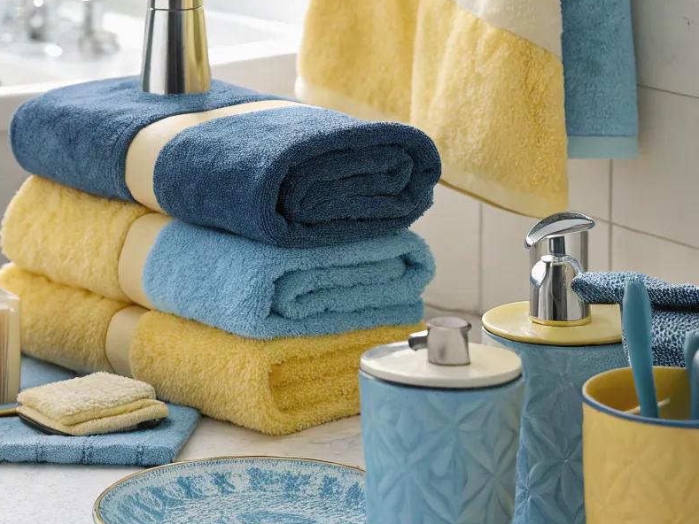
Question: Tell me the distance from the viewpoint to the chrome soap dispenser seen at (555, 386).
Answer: About 1.45m

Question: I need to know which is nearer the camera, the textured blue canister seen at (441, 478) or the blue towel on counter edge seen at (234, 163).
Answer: The textured blue canister

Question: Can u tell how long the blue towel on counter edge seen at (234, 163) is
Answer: About 0.27m

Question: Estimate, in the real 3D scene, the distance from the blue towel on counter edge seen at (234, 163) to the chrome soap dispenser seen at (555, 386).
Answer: About 0.26m

